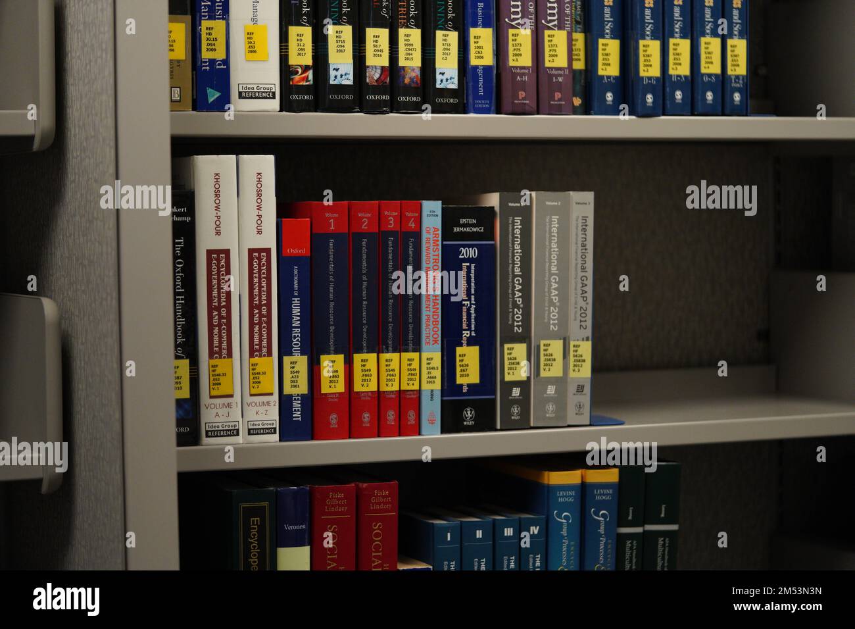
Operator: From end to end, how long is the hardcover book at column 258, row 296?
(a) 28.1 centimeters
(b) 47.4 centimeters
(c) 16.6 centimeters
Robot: a
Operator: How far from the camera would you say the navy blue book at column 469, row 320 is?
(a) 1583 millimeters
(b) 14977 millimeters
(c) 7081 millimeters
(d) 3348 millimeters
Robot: a
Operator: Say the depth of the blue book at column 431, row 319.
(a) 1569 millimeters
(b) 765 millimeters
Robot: a
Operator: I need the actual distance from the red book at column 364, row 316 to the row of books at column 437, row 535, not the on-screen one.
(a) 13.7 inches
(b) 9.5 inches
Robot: b
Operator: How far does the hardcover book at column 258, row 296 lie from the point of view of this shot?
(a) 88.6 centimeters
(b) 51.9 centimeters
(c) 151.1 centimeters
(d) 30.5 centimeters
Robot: c
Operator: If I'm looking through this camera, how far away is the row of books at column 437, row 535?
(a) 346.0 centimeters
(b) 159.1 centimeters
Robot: b
